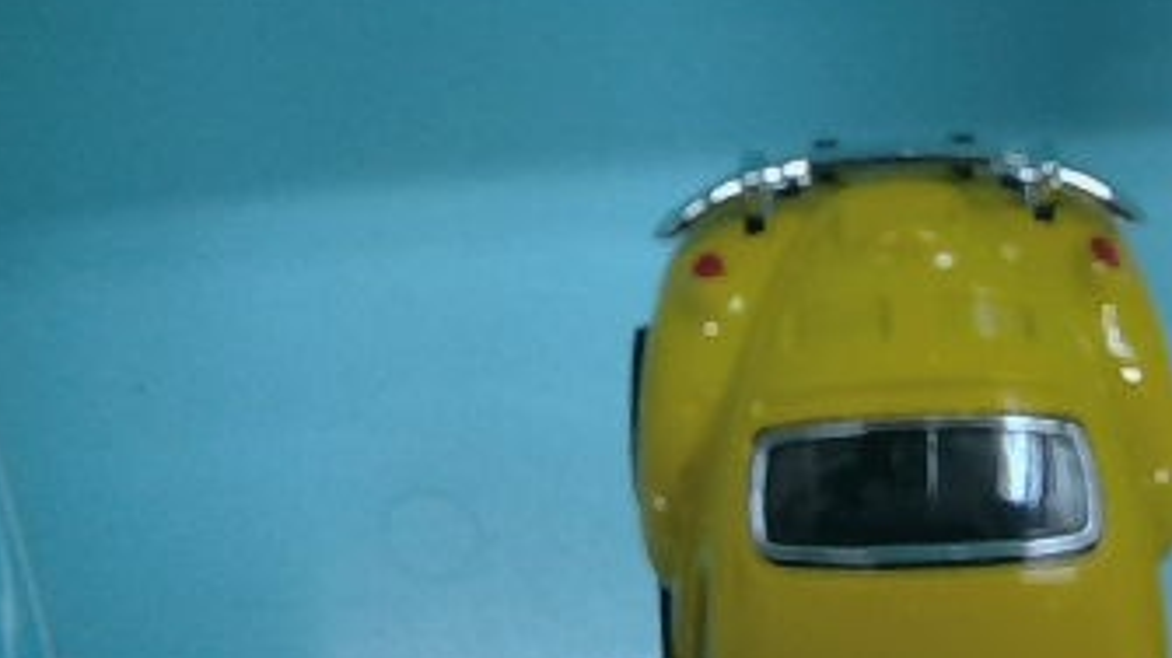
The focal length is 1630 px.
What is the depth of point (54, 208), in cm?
22.5
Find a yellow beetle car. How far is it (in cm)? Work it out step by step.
Pixel: (911, 463)
Endpoints: (662, 581), (1156, 581)
Size in pixels = 1156 − 662 = 494 px
Physical size ≈ 4.0 cm
Distance = focal length × physical size / size in pixels = 1630 × 4.0 / 494 = 13.2 cm
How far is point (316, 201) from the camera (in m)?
0.223
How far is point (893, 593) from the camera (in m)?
0.123
